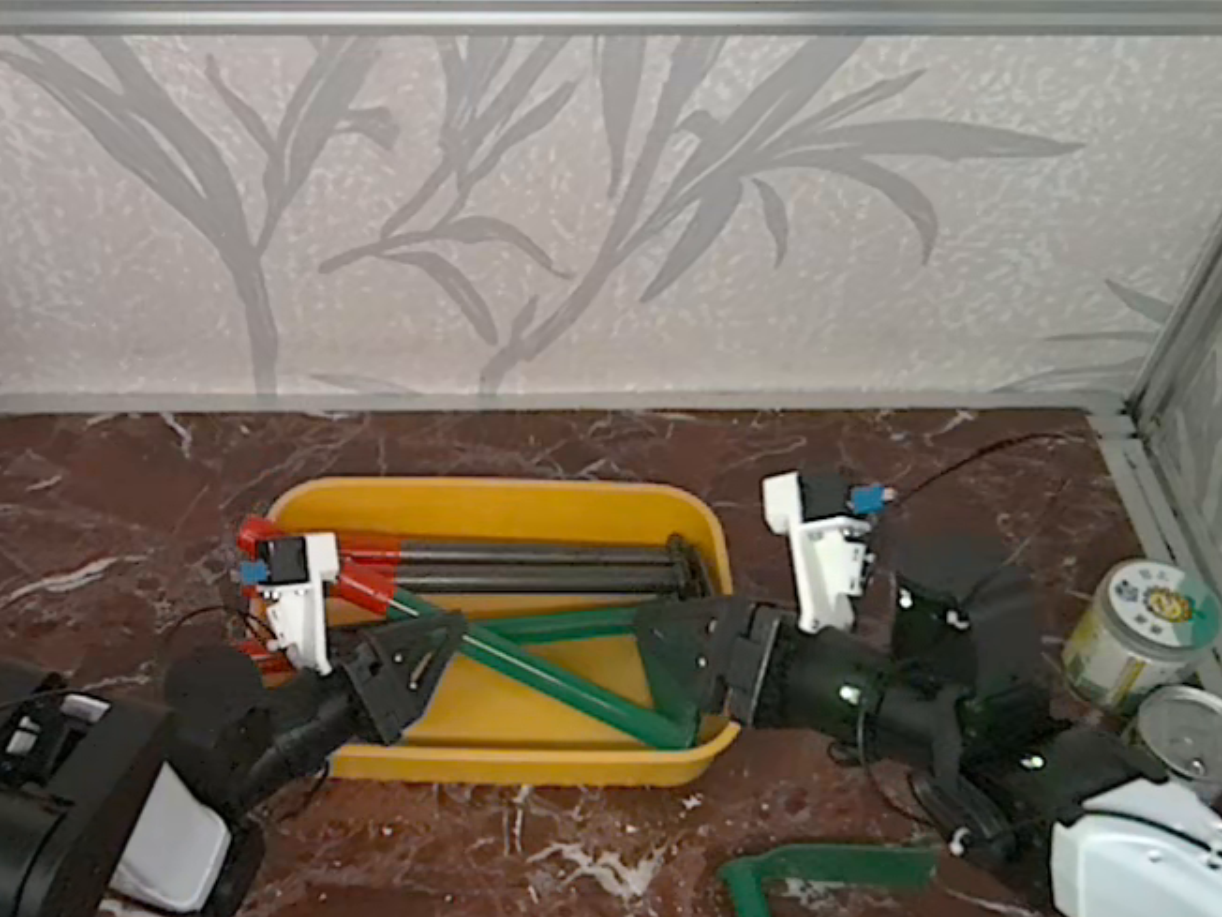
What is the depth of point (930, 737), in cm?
69.0
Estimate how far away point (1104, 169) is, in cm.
110.0
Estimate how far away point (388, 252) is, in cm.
116.2
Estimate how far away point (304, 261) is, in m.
1.165
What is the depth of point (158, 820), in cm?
69.6
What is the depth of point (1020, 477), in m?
1.191
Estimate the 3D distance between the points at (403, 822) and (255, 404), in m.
0.454
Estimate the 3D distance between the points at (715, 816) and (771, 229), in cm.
48.8
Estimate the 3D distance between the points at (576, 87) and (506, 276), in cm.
18.4
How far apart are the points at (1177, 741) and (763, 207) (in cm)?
50.6
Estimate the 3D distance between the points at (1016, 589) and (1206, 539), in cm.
68.3
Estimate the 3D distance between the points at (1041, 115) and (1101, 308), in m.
0.226
